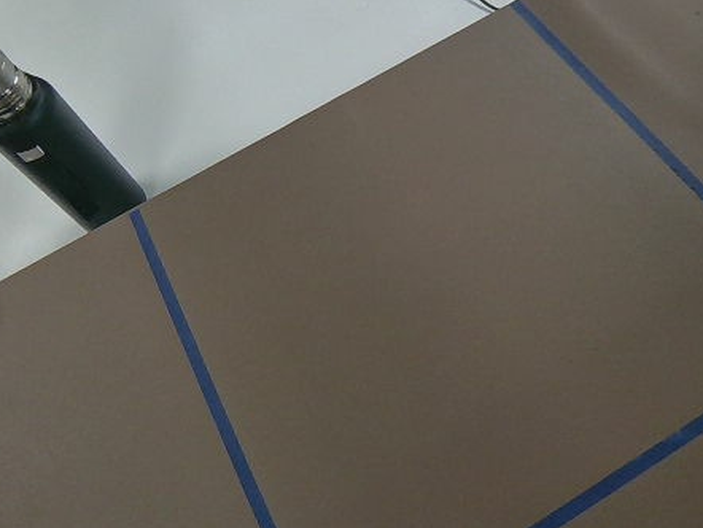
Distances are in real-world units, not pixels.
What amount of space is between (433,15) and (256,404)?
50.6 cm

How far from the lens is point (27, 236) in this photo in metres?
0.818

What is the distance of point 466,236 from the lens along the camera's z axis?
58.5cm

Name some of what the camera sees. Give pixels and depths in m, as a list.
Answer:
- black bottle [51, 150]: 0.657 m

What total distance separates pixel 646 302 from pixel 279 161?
0.331 m

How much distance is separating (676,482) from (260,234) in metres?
0.368

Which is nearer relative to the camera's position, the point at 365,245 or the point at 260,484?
the point at 260,484

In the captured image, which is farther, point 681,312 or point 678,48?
point 678,48

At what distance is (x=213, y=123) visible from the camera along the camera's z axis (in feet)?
2.741

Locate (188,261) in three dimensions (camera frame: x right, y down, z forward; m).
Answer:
(-0.136, -0.002, 0.633)

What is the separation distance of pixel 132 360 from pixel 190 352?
0.155 feet

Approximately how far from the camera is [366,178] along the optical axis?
0.630m

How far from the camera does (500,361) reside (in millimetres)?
533

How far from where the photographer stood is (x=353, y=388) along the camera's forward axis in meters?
0.550

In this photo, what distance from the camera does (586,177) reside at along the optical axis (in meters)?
0.583

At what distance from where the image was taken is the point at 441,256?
58.2 cm

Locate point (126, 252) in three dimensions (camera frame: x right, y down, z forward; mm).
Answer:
(-192, -11, 652)

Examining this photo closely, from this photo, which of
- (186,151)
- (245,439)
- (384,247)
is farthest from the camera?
(186,151)
